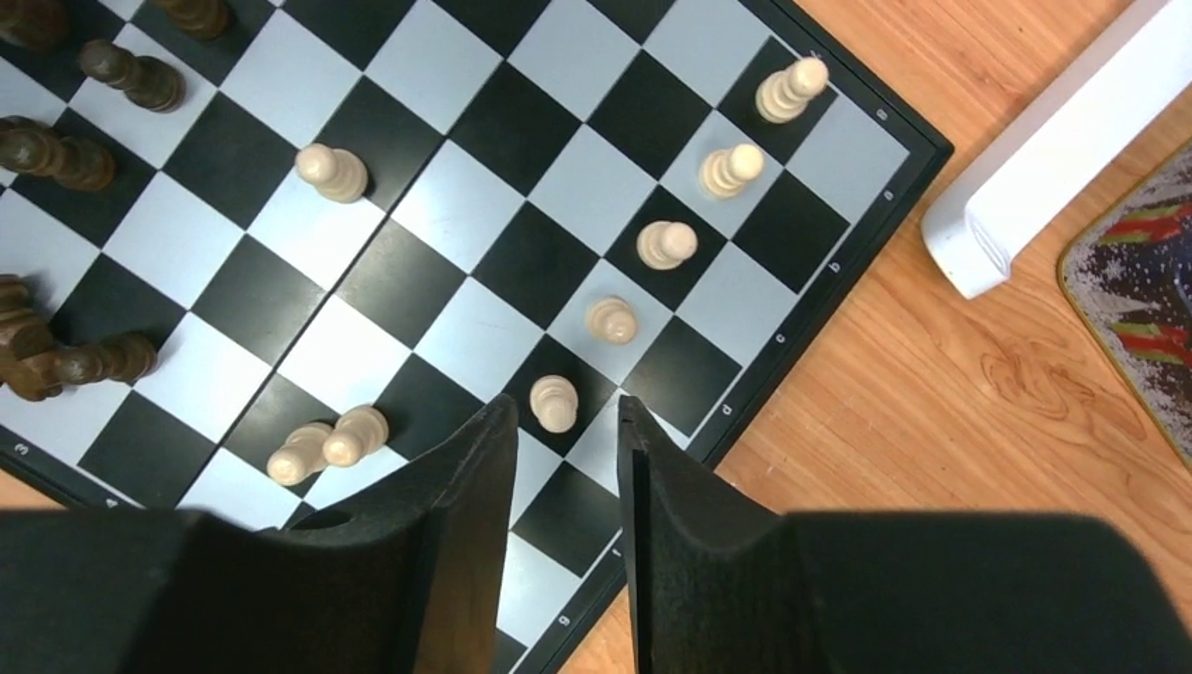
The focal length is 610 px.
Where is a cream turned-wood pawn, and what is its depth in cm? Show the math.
Pixel: (329, 167)
Opposite edges: (319, 192), (344, 151)
Span in pixels = sqrt((344 - 319)^2 + (192 - 151)^2) = 48 px
True span: about 1.4 cm
Distance = focal length * true span / span in pixels = 610 * 1.4 / 48 = 17.8 cm
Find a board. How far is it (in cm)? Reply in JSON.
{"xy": [532, 115], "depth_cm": 19.7}
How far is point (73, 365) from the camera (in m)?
0.166
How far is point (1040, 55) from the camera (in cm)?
23.0
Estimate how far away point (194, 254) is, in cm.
19.1
